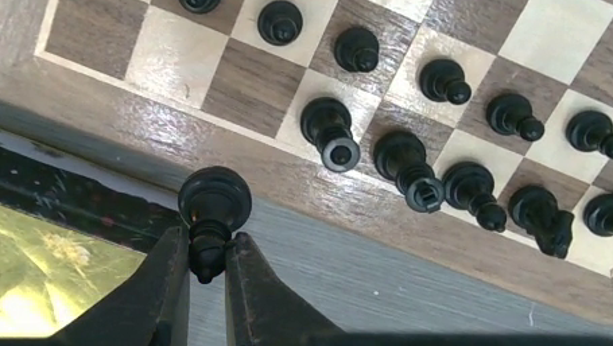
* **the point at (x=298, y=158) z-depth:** 0.229 meters
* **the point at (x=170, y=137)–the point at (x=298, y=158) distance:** 0.050 meters
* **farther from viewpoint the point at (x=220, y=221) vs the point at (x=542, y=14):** the point at (x=542, y=14)
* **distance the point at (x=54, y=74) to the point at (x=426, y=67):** 0.136 meters
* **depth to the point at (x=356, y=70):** 0.200 meters
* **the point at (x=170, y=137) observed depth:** 0.220 meters
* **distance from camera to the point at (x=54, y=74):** 0.205 meters
